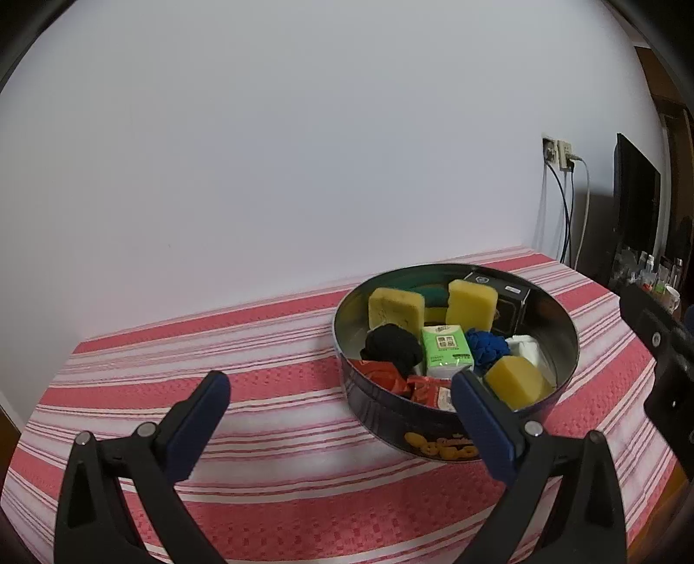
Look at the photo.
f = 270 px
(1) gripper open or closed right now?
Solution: Open
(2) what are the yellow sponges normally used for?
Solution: They're normally used for wiping and scrubbing things clean.
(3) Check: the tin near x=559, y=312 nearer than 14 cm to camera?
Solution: nope
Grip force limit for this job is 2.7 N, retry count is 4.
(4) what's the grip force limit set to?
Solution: 2.7 N
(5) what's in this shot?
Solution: A robot gripper is over a table with a striped red and white cloth, facing a round tin filled with sponges, packets and other small items, with a plain wall behind.
